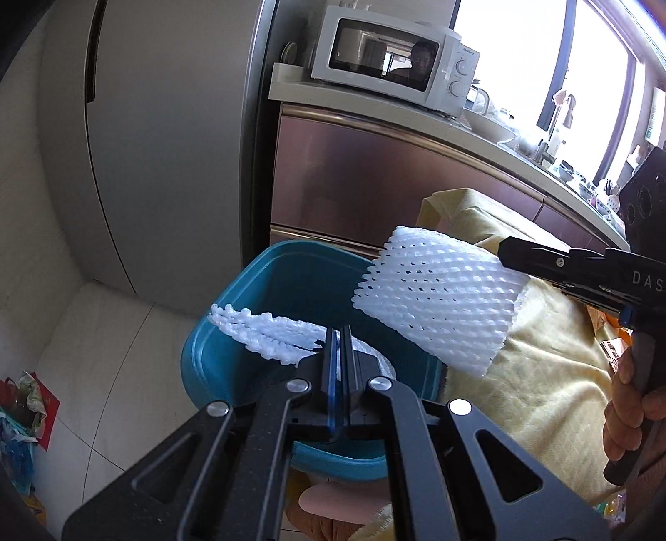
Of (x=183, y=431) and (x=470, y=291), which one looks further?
(x=470, y=291)

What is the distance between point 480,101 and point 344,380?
1138 mm

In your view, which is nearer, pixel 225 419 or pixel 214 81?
pixel 225 419

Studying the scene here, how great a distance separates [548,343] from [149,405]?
98.8 cm

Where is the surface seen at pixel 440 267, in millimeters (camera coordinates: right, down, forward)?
(69, -1, 161)

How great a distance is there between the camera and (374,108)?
0.446m

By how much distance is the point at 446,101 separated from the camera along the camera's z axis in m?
0.570

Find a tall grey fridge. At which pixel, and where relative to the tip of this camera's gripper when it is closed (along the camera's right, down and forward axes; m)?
(166,145), offset (-0.367, -0.303, 0.290)

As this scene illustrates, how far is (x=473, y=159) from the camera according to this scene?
0.493 metres

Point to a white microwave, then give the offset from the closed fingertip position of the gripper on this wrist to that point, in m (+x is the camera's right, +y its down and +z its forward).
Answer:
[395, 54], offset (0.161, -0.611, 0.362)

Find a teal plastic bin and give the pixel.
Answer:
[233, 299]

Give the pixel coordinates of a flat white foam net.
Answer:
(266, 333)

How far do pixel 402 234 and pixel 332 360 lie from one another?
0.126 m

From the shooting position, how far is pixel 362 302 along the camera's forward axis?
17.9cm

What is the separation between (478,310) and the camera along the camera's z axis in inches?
5.23

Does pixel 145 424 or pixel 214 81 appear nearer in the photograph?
pixel 214 81

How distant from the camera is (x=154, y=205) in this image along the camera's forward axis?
0.525 metres

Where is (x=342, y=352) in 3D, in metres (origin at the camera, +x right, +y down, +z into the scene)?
(0.003, 0.035, 0.104)

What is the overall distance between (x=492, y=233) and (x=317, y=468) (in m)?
0.281

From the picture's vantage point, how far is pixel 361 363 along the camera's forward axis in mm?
97

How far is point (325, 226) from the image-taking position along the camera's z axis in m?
0.660
